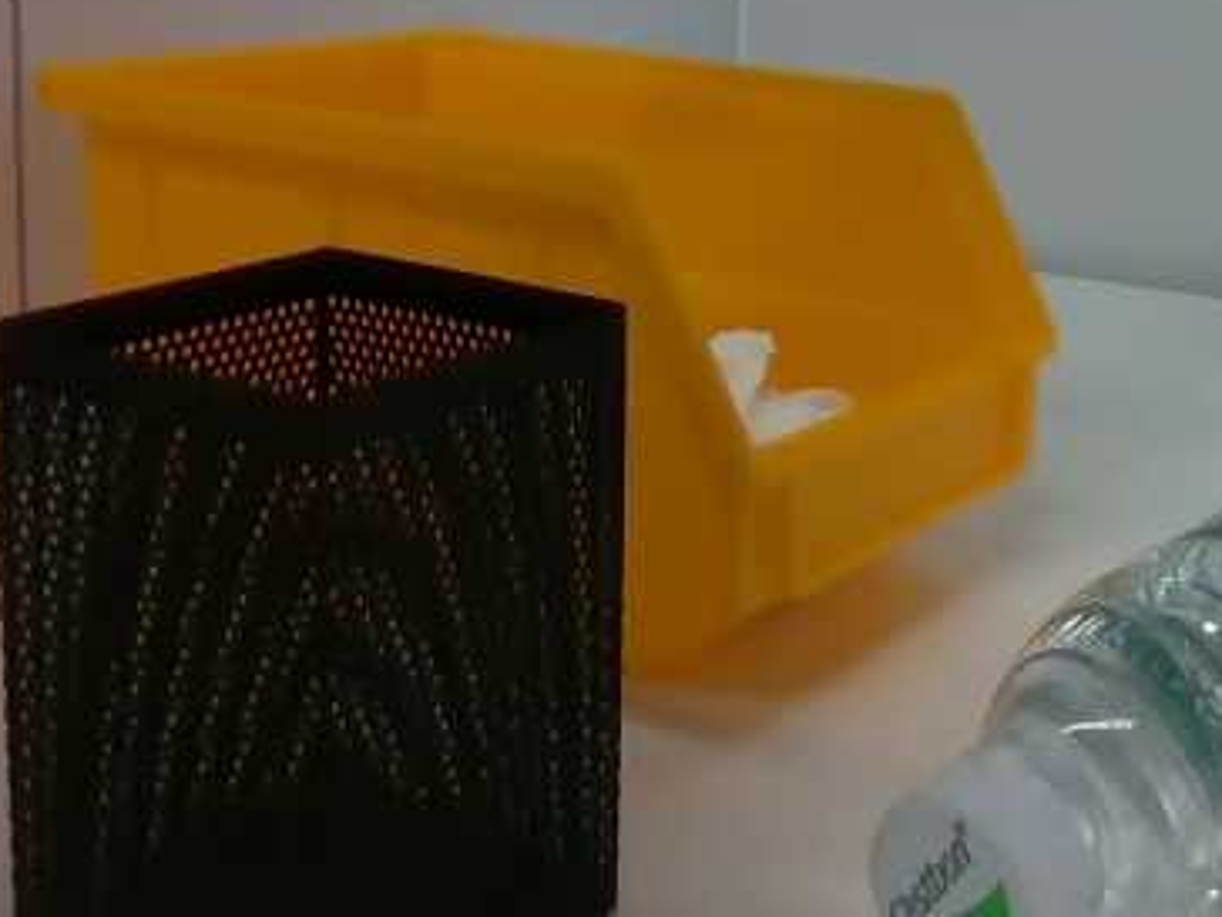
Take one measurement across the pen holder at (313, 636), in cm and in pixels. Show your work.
Physical span ≈ 9.7 cm
Edges: (1, 611), (622, 611)
Apparent span = 622 − 1 = 621 px
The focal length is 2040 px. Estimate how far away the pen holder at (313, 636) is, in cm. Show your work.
Distance = focal length × physical span ÷ apparent span = 2040 × 9.7 ÷ 621 = 31.9 cm
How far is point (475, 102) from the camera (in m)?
0.594
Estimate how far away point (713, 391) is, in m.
0.410
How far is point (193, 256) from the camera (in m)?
0.491
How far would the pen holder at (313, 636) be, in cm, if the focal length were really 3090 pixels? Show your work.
Distance = focal length × physical span ÷ apparent span = 3090 × 9.7 ÷ 621 = 48.3 cm
